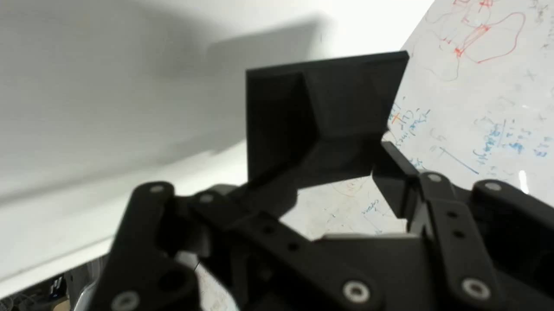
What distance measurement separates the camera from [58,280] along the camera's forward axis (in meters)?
1.684
